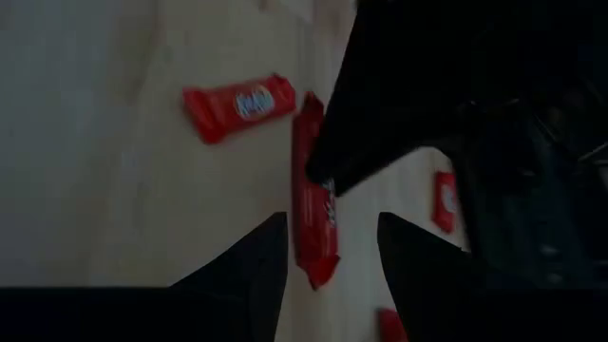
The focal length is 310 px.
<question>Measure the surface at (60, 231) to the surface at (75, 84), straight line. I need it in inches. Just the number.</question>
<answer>3.0</answer>
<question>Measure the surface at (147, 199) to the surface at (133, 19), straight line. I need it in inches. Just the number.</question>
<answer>4.6</answer>
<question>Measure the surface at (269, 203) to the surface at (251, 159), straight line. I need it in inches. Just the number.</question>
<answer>1.3</answer>
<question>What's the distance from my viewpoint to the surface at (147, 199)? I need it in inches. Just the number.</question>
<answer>6.4</answer>
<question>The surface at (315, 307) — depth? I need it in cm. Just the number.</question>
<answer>21.0</answer>
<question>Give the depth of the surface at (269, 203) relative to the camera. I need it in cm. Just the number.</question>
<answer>21.3</answer>
